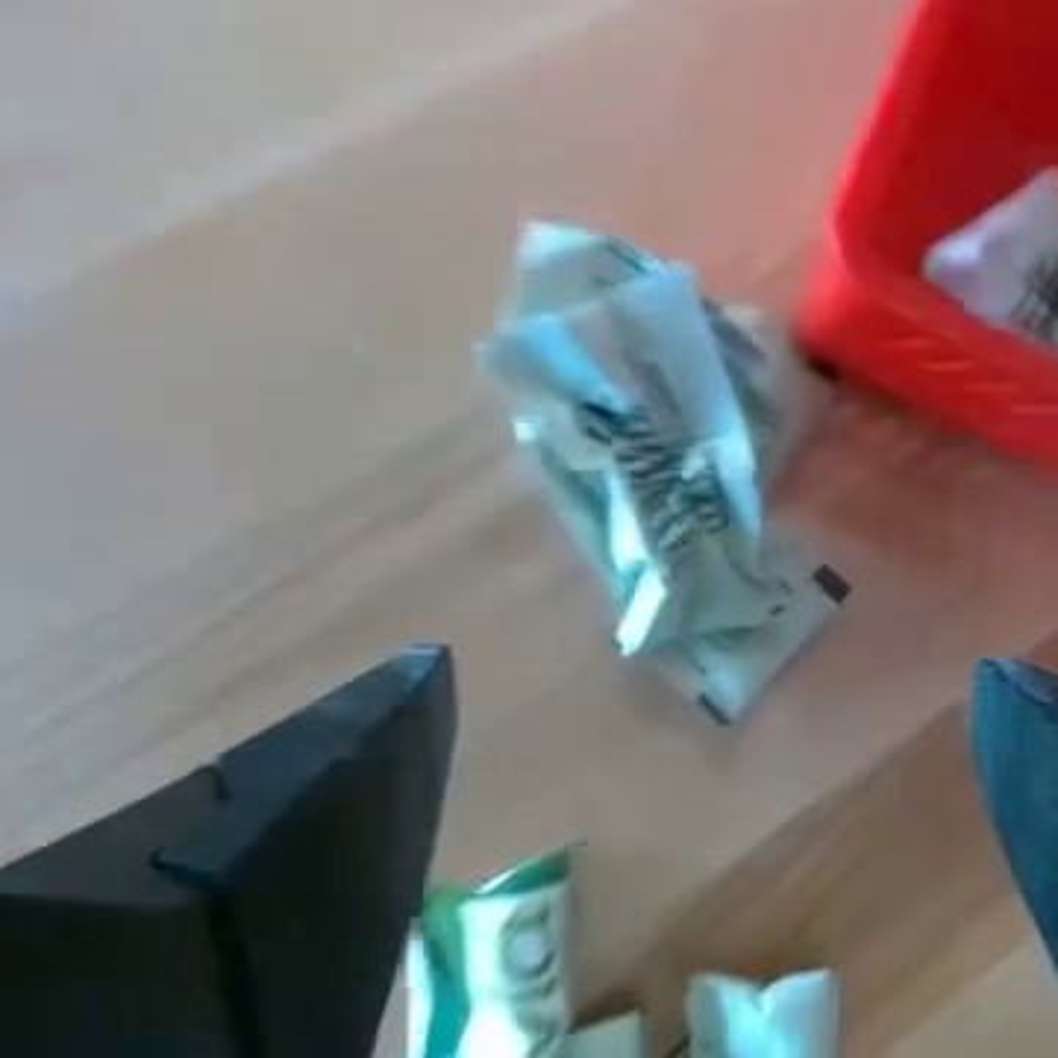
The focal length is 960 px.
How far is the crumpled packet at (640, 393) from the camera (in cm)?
15.6
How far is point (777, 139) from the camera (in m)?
0.166
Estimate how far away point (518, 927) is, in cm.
14.2
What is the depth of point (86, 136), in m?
0.143
